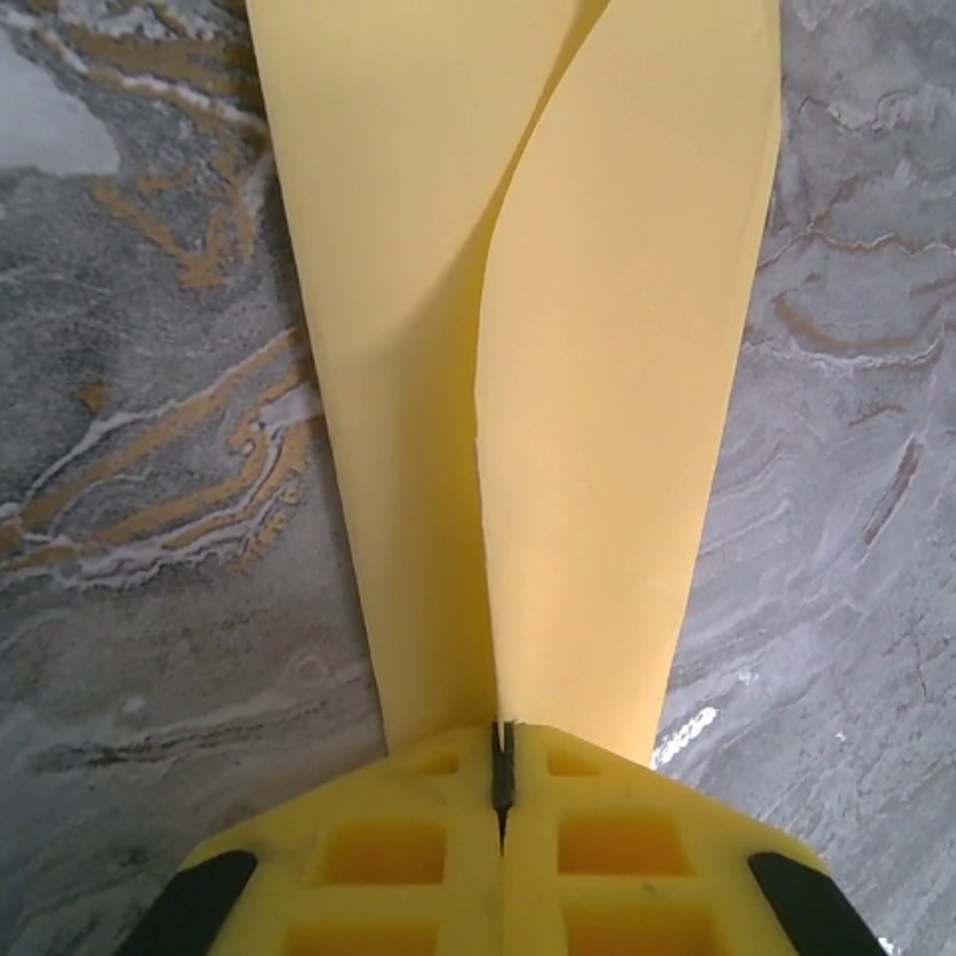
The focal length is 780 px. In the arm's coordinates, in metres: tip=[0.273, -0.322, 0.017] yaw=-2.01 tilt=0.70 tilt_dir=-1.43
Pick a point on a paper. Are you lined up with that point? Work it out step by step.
Paper: at (526, 188)
Where the gripper would land if it went straight down: (483, 761)
Gap right in the image ≈ 0.002 m
Gap up in the image ≈ 0.067 m
Image right, in the arm's axes = (cos(yaw), sin(yaw)) = (cos(-2.01), sin(-2.01)) = (-0.425, -0.905)
Image up, in the arm's axes = (-sin(yaw), cos(yaw)) = (0.905, -0.425)
Move = gap right * image right + gap up * image up = 0.002 * (-0.425, -0.905) + 0.067 * (0.905, -0.425) = (0.060, -0.030) m
New position = tip + move = (0.273, -0.322) + (0.060, -0.030) = (0.333, -0.352) m
Length of the move = sqrt(0.060^2 + (-0.030)^2) = 0.067 m
Lined up (within 0.02 m)? 0.067 >= 0.02, so no
